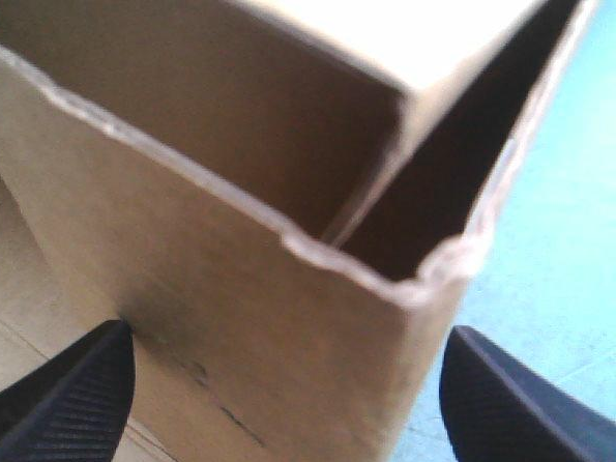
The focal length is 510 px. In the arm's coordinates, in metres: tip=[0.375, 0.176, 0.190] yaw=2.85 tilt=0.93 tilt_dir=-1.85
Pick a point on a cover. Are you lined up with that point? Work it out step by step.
Cover: at (254, 300)
Where the gripper would land, going straight down: (283, 445)
Offset right in the image ≈ -0.006 m
Offset up in the image ≈ -0.007 m, ignoring height (the point only appears above the landing spot because of the viewpoint)
Image right, in the arm's axes = (cos(yaw), sin(yaw)) = (cos(2.85), sin(2.85)) = (-0.958, 0.287)
Image up, in the arm's axes = (-sin(yaw), cos(yaw)) = (-0.287, -0.958)
Move = offset right × image right + offset up × image up = -0.006 × (-0.958, 0.287) + (-0.007) × (-0.287, -0.958) = (0.008, 0.005) m
Goal = tip + move = (0.375, 0.176) + (0.008, 0.005) = (0.383, 0.181) m
Length of the move = √(0.008² + 0.005²) = 0.009 m
Lined up (within 0.02 m)? 0.009 < 0.02, so yes
